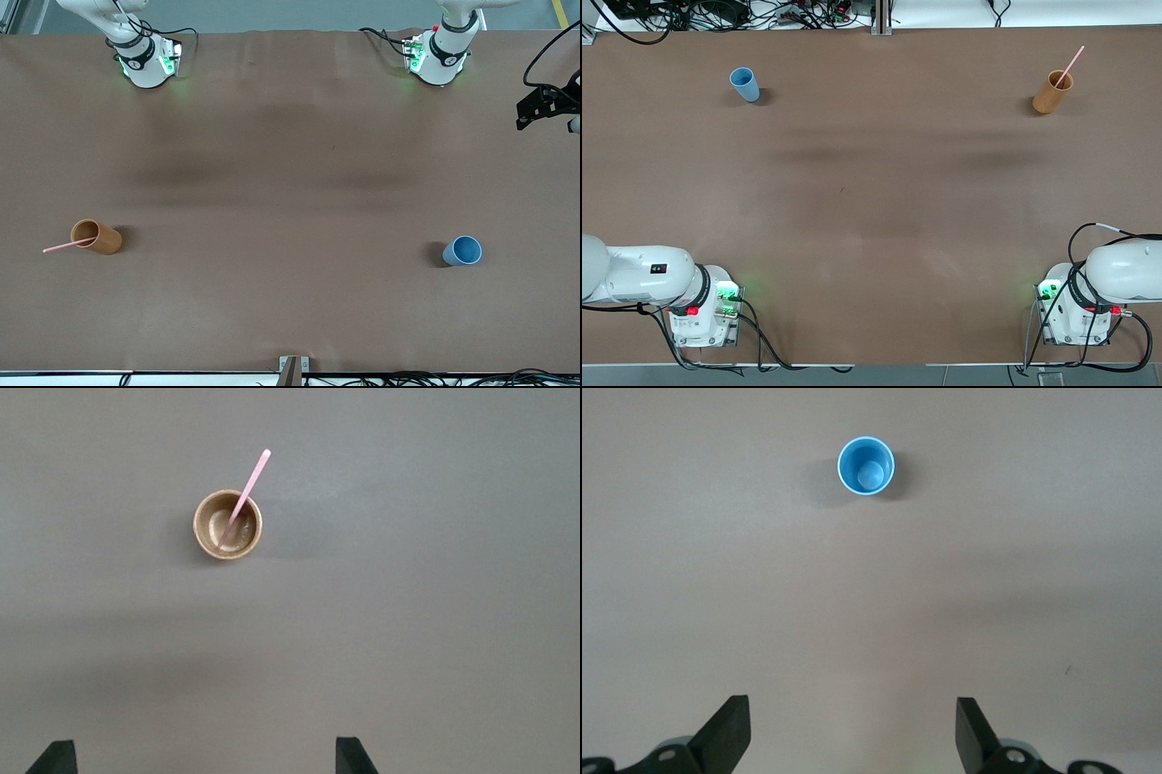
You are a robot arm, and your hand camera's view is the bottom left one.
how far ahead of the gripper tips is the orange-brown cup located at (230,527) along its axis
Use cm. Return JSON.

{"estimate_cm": 42.9}

